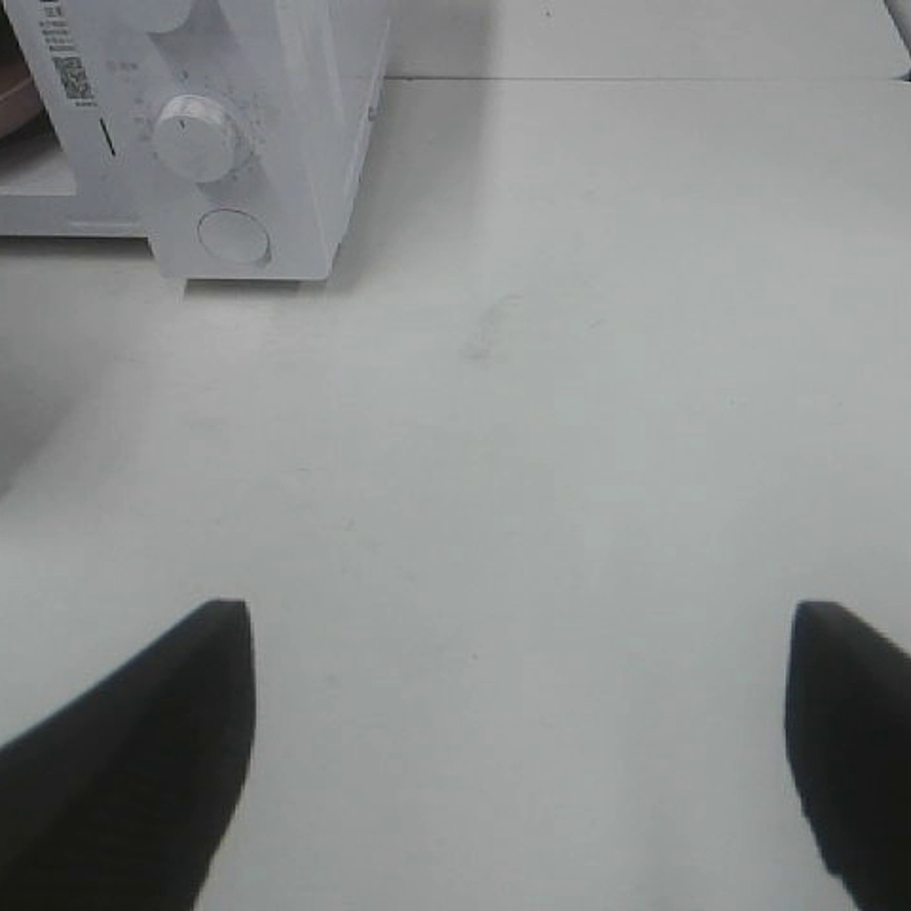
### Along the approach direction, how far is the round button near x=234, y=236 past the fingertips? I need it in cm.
40.0 centimetres

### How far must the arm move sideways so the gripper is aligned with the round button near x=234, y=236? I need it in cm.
left by 14.3 centimetres

